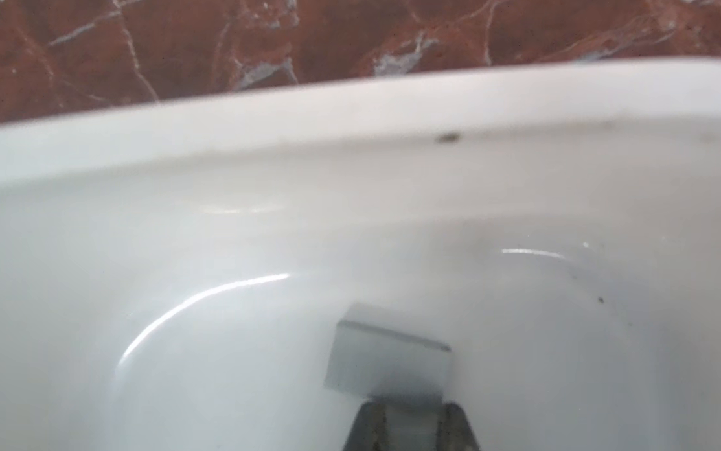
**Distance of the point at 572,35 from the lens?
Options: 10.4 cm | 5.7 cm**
10.4 cm

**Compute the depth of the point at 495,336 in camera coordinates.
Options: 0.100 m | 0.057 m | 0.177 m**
0.100 m

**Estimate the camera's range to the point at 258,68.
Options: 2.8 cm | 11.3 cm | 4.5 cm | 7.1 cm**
11.3 cm

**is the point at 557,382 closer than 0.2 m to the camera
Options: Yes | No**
Yes

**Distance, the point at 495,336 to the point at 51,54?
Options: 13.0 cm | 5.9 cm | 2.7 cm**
13.0 cm

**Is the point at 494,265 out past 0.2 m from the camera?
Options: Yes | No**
No

